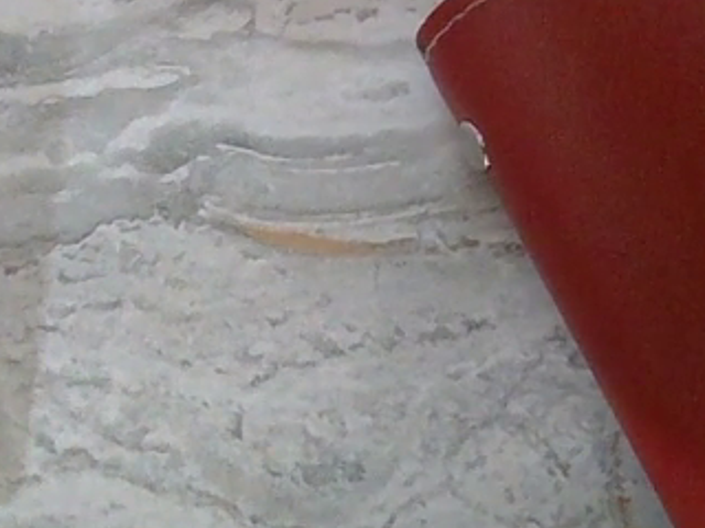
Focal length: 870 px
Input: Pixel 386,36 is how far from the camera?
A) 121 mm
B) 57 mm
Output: A) 121 mm
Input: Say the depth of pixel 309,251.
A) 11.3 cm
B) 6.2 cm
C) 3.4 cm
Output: A) 11.3 cm
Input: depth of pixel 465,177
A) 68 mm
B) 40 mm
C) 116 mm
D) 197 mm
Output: C) 116 mm
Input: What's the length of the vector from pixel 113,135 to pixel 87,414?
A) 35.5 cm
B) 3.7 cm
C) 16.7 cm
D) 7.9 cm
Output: B) 3.7 cm
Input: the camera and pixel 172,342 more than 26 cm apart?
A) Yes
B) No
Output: B) No
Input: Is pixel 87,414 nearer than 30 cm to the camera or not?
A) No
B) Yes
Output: B) Yes
